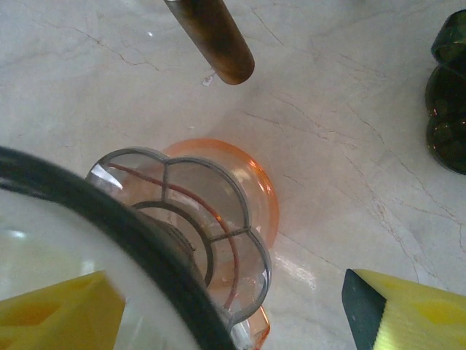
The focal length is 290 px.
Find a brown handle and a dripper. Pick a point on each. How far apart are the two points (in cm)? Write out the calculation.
Brown handle: pixel (215, 40), depth ≈ 12.9 cm
Dripper: pixel (218, 211), depth ≈ 11.5 cm
Gap in the image plane ≈ 7.5 cm
Depth gap = 12.9 − 11.5 = 1.4 cm
Total distance = √(gap in the image plane² + depth gap²) = √(7.5² + 1.4²) = 7.6 cm
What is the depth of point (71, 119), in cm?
22.5
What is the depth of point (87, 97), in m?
0.219
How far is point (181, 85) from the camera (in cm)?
20.3
